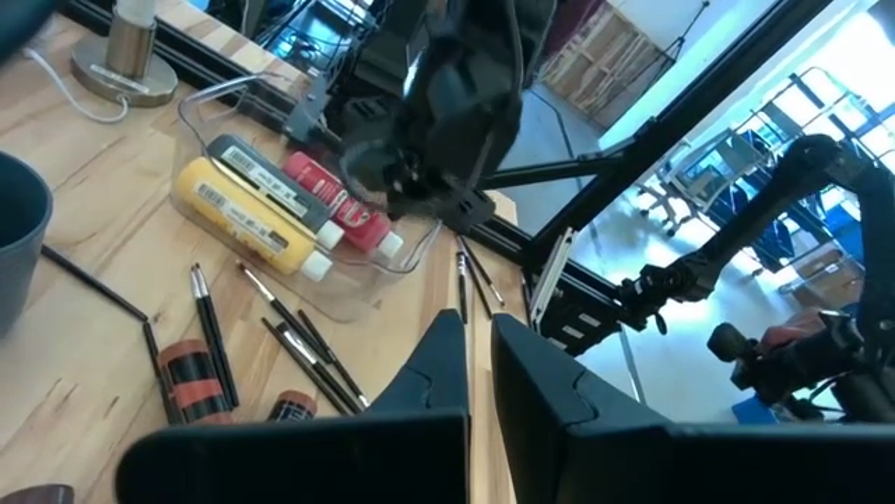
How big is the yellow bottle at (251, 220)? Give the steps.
Actual size ~ 17.0 cm
Edge pixels: (182, 169), (325, 274)
Size in pixels = sqrt((325 - 182)**2 + (274 - 169)**2) = 177 px
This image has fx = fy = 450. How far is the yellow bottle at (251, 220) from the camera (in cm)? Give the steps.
Depth = focal length * actual size / size in pixels = 450 * 17.0 / 177 = 43.2 cm
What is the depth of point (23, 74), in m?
0.44
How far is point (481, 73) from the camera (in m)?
0.32
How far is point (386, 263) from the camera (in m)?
0.57
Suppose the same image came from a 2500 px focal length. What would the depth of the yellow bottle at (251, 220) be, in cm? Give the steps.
Depth = focal length * actual size / size in pixels = 2500 * 17.0 / 177 = 240.1 cm
